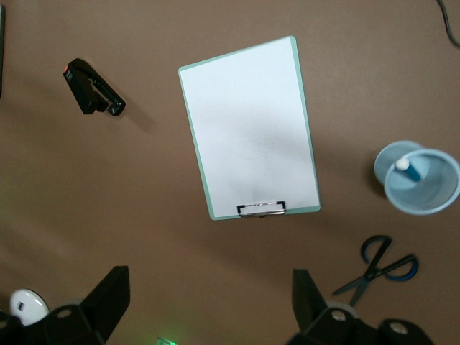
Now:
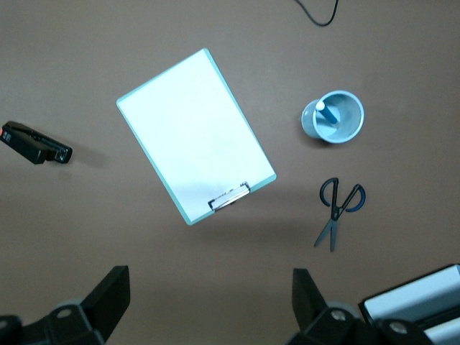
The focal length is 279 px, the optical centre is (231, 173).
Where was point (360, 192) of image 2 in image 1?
[412, 265]
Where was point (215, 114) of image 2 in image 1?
[277, 117]
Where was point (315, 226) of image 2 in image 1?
[342, 276]
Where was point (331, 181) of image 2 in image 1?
[382, 239]
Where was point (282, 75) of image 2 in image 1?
[374, 96]
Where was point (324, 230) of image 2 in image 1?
[349, 284]
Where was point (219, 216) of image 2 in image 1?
[244, 223]
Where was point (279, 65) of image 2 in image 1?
[376, 84]
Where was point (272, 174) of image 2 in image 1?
[316, 205]
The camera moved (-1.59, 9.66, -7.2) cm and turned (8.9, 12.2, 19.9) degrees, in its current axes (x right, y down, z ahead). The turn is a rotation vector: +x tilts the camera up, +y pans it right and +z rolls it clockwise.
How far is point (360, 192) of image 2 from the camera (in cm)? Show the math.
Match in image 1: (412, 265)
Lens distortion: small
Corrected for the turn = (412, 265) rotated by (-8.9, -12.2, -19.9) degrees = (369, 247)
Shift in y = 247 - 192 = 55 px
Pixels from centre = 247 - 173 = 74 px
Depth = (focal length · move down - pixels from centre · move ahead) / shift = (279 · 9.66 - 74 · (-7.2)) / 55 = (2695.14 - (-532.8)) / 55 = 3227.94 / 55 = 58.7 cm
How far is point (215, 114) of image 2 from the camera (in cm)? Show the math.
Match in image 1: (277, 117)
Lens distortion: small
Corrected for the turn = (277, 117) rotated by (-8.9, -12.2, -19.9) degrees = (204, 159)
Shift in y = 159 - 114 = 45 px
Pixels from centre = 159 - 173 = -14 px
Depth = (focal length · move down - pixels from centre · move ahead) / shift = (279 · 9.66 - (-14) · (-7.2)) / 45 = (2695.14 - 100.8) / 45 = 2594.34 / 45 = 57.7 cm
